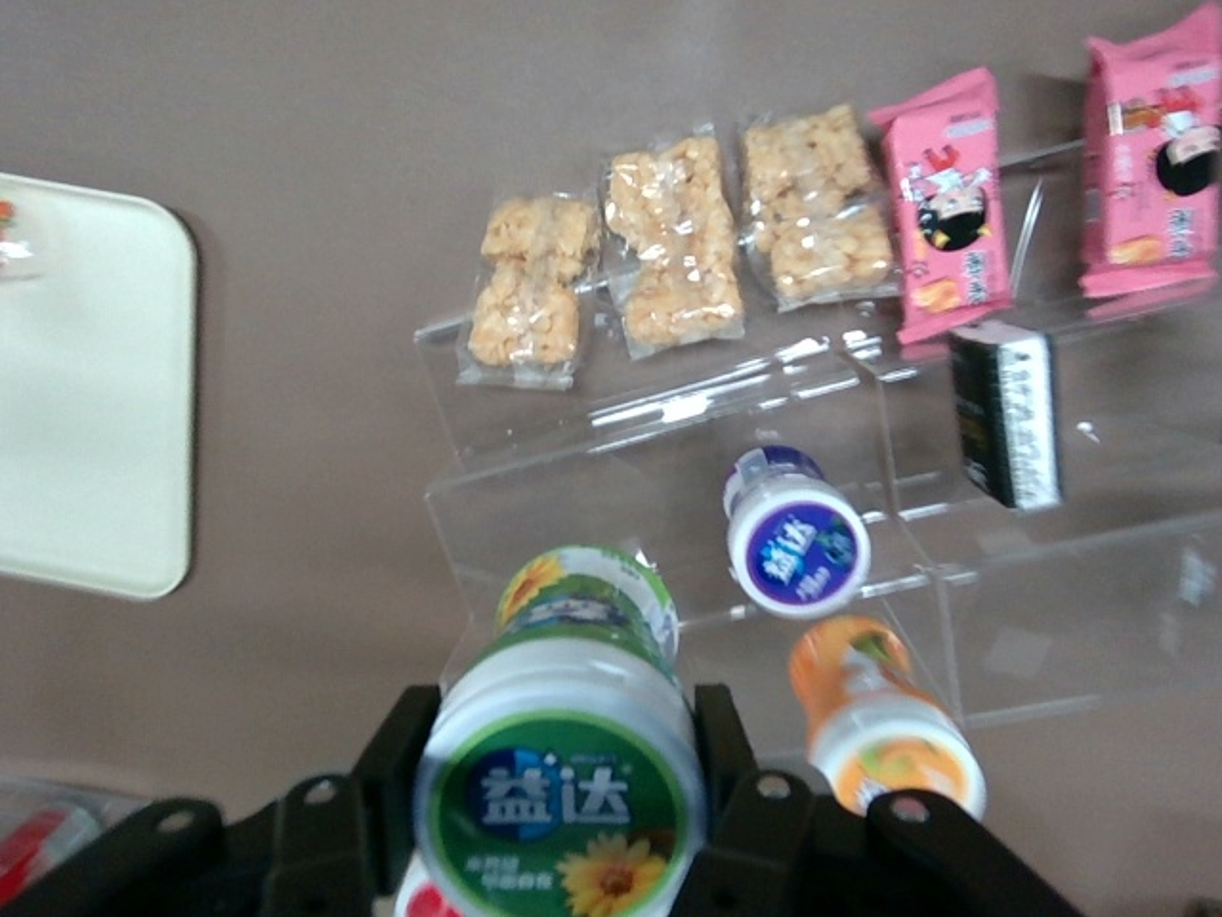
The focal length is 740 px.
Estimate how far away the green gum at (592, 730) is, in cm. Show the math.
True size ≈ 4.7 cm
Edge pixels: (430, 730), (692, 730)
Size in pixels = 692 − 430 = 262 px
Distance = focal length × true size ÷ size in pixels = 740 × 4.7 ÷ 262 = 13.3 cm
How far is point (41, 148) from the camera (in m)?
0.45
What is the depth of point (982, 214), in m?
0.36
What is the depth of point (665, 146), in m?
0.41
